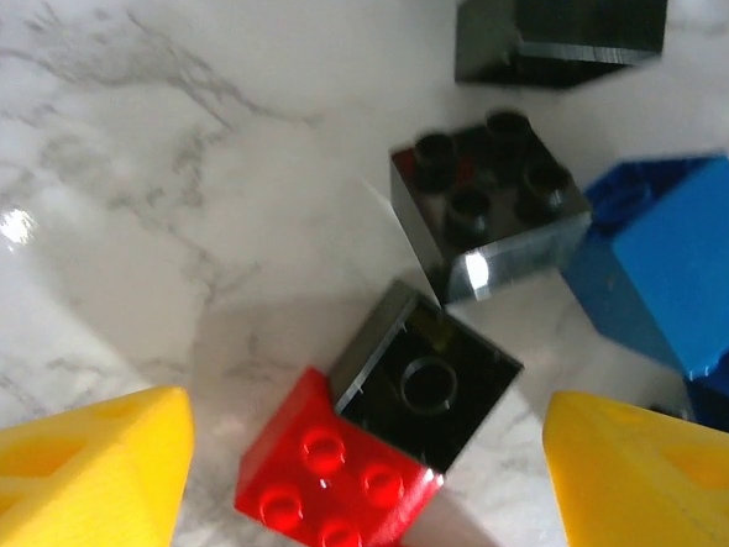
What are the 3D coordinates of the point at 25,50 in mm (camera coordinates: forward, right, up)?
(102, -73, 48)

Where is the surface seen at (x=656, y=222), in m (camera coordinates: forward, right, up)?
(0.098, 0.060, 0.010)

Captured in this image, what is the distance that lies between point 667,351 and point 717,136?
0.07 metres

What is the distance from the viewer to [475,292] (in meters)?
0.10

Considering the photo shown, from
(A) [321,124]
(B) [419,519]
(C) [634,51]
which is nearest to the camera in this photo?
(C) [634,51]

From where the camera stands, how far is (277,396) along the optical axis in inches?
4.89

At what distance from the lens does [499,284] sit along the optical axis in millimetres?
102

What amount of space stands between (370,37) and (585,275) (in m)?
0.08

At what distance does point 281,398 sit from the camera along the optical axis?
0.12 metres

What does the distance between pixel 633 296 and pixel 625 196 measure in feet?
0.08

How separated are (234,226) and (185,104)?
0.097 ft

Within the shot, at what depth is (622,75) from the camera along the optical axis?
0.12 metres

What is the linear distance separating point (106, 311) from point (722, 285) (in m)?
0.14

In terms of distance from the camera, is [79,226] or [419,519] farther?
[419,519]

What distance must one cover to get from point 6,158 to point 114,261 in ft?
0.10

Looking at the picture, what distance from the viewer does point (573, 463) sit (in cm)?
8.4

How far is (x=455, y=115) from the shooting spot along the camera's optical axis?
0.12 m

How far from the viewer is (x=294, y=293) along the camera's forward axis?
120 millimetres

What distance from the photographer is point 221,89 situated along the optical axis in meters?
0.11

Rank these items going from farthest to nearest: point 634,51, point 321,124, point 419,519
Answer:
point 419,519, point 321,124, point 634,51

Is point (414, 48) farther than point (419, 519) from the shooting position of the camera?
No

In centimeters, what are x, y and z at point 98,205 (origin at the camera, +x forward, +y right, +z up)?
(10.9, -6.1, 1.6)

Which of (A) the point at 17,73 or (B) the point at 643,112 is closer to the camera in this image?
(A) the point at 17,73
